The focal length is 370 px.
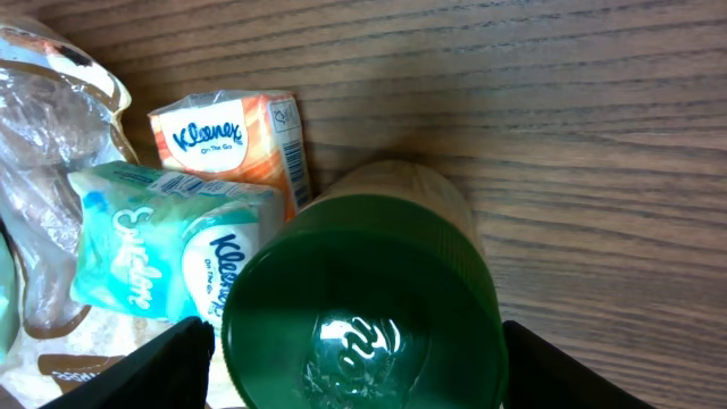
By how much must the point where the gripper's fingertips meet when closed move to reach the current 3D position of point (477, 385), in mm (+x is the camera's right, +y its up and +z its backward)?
(24, -3, 19)

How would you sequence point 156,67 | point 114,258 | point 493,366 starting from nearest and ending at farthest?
1. point 493,366
2. point 114,258
3. point 156,67

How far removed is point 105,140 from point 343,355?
5.33 inches

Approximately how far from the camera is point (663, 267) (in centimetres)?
14.2

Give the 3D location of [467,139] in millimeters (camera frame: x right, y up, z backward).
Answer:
(42, 25, -145)

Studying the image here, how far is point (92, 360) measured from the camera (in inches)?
6.85

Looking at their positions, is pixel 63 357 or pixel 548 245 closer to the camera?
pixel 548 245

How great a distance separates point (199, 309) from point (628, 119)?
16.5 cm

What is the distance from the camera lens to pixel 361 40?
0.470ft

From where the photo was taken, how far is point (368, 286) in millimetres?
76

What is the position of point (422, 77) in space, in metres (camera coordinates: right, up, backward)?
(0.024, 0.048, -0.143)

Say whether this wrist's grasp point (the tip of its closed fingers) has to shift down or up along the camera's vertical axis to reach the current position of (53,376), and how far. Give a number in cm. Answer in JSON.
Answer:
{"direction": "down", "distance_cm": 5.2}

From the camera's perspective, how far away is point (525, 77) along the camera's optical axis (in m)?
0.135

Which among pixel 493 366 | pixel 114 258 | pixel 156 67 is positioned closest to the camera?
pixel 493 366

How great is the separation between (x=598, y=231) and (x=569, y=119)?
0.149ft

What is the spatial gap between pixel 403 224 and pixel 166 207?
8.2 centimetres

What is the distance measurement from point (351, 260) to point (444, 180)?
0.269 feet

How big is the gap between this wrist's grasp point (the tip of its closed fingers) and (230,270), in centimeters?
4.8

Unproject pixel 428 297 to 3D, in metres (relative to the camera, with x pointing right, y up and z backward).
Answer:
(0.014, -0.019, -0.074)

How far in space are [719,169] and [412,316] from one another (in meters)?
0.134

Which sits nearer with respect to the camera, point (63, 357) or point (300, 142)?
point (300, 142)

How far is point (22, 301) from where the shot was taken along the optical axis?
0.625 feet

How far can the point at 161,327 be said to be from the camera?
0.172 metres

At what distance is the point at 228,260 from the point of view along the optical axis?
0.377ft

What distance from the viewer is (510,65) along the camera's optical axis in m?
0.135

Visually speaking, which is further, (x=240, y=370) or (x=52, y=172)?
(x=52, y=172)

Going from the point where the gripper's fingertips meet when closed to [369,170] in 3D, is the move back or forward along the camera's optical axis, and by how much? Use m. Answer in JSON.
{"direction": "forward", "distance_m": 0.043}
